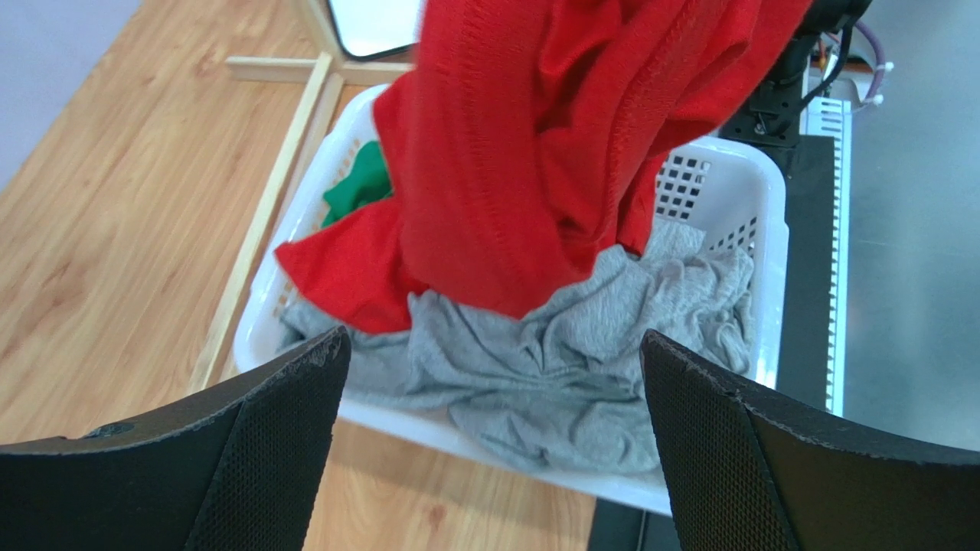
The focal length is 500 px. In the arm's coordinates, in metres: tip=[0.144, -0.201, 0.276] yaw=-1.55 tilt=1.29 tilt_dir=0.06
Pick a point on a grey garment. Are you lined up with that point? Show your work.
Grey garment: pixel (536, 379)
Spot straight below the gripper: (527, 416)
Offset right in the image ~ 0.004 m
Offset up in the image ~ 0.024 m
Image right, in the arm's axes = (cos(yaw), sin(yaw)) = (cos(-1.55), sin(-1.55)) = (0.021, -1.000)
Image up, in the arm's axes = (-sin(yaw), cos(yaw)) = (1.000, 0.021)
Move = offset right * image right + offset up * image up = 0.004 * (0.021, -1.000) + 0.024 * (1.000, 0.021) = (0.024, -0.003) m
Target = tip + move = (0.144, -0.201) + (0.024, -0.003) = (0.168, -0.204) m
Length of the move = sqrt(0.024**2 + (-0.003)**2) = 0.024 m
Lined up (within 0.02 m)? 0.024 >= 0.02, so no
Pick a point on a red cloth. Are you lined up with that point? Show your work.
Red cloth: pixel (560, 89)
Spot straight below the gripper: (527, 416)
Offset right in the image ~ 0.022 m
Offset up in the image ~ 0.058 m
Image right, in the arm's axes = (cos(yaw), sin(yaw)) = (cos(-1.55), sin(-1.55)) = (0.021, -1.000)
Image up, in the arm's axes = (-sin(yaw), cos(yaw)) = (1.000, 0.021)
Move = offset right * image right + offset up * image up = 0.022 * (0.021, -1.000) + 0.058 * (1.000, 0.021) = (0.058, -0.021) m
Target = tip + move = (0.144, -0.201) + (0.058, -0.021) = (0.202, -0.222) m
Length of the move = sqrt(0.058**2 + (-0.021)**2) = 0.062 m
Lined up (within 0.02 m)? 0.062 >= 0.02, so no
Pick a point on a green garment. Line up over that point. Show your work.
Green garment: pixel (362, 188)
Spot straight below the gripper: (527, 416)
Offset right in the image ~ -0.122 m
Offset up in the image ~ 0.167 m
Image right, in the arm's axes = (cos(yaw), sin(yaw)) = (cos(-1.55), sin(-1.55)) = (0.021, -1.000)
Image up, in the arm's axes = (-sin(yaw), cos(yaw)) = (1.000, 0.021)
Move = offset right * image right + offset up * image up = -0.122 * (0.021, -1.000) + 0.167 * (1.000, 0.021) = (0.164, 0.126) m
Target = tip + move = (0.144, -0.201) + (0.164, 0.126) = (0.308, -0.075) m
Length of the move = sqrt(0.164**2 + 0.126**2) = 0.207 m
Lined up before moving (within 0.02 m)? 0.207 >= 0.02, so no
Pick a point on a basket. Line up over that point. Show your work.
Basket: pixel (720, 182)
Spot straight below the gripper: (527, 416)
Offset right in the image ~ 0.148 m
Offset up in the image ~ 0.182 m
Image right, in the arm's axes = (cos(yaw), sin(yaw)) = (cos(-1.55), sin(-1.55)) = (0.021, -1.000)
Image up, in the arm's axes = (-sin(yaw), cos(yaw)) = (1.000, 0.021)
Move = offset right * image right + offset up * image up = 0.148 * (0.021, -1.000) + 0.182 * (1.000, 0.021) = (0.185, -0.144) m
Target = tip + move = (0.144, -0.201) + (0.185, -0.144) = (0.329, -0.345) m
Length of the move = sqrt(0.185**2 + (-0.144)**2) = 0.234 m
Lined up before moving (within 0.02 m)? 0.234 >= 0.02, so no
